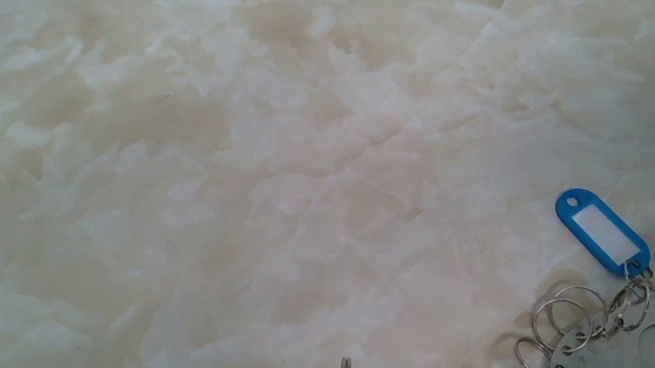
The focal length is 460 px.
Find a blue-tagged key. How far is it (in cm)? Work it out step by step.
Position in the image: (621, 251)
Endpoints: (563, 192), (643, 272)
Apparent size = sqrt((643 - 563)^2 + (272 - 192)^2) = 113 px
True size ≈ 5.0 cm
Distance = focal length * true size / apparent size = 460 * 5.0 / 113 = 20.4 cm
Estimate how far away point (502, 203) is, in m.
0.22
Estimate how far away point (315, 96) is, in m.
0.25
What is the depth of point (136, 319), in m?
0.20
